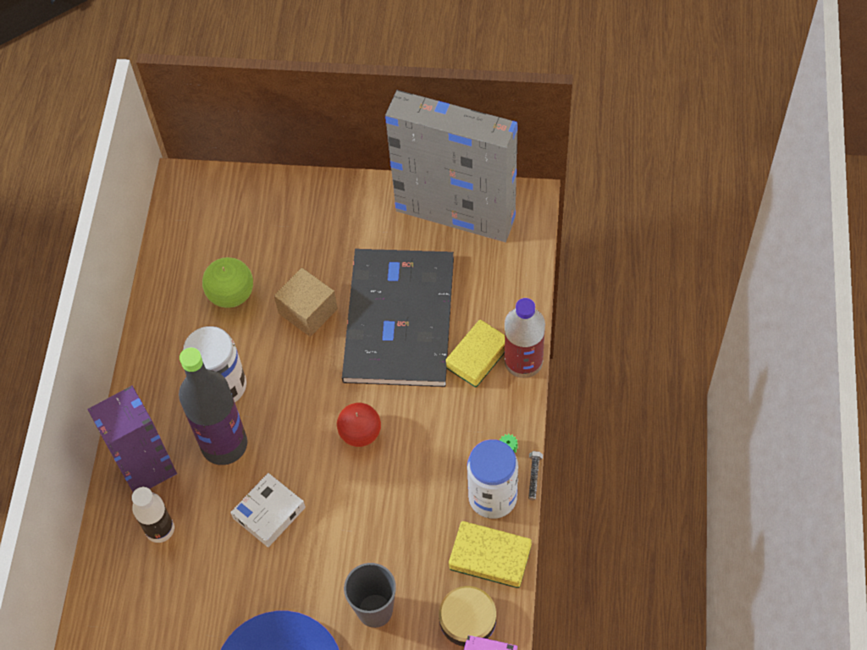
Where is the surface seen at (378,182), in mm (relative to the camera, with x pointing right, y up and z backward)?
(-96, 250, -2637)

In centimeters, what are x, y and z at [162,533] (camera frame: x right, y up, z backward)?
(-41.6, -32.0, -230.5)

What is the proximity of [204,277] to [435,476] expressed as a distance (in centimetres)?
51.0

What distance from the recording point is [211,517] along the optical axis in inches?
92.40

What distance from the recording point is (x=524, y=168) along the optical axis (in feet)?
8.991

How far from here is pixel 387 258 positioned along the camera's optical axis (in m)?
2.539

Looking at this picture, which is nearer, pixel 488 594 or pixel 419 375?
pixel 488 594

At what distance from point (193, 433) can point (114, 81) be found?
584 mm

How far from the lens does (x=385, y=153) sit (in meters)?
2.738

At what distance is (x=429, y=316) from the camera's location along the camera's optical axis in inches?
97.75

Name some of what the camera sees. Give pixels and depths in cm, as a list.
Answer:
- bottle [524, 339]: 233.0 cm

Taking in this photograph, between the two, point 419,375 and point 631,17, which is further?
point 631,17

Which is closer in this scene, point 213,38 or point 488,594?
point 488,594

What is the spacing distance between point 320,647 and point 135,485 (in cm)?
38.9

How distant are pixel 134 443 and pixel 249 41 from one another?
186.0 centimetres

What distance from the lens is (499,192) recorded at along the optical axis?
2440 millimetres

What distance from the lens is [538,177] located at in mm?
2760

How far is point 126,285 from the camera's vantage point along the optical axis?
2521 millimetres
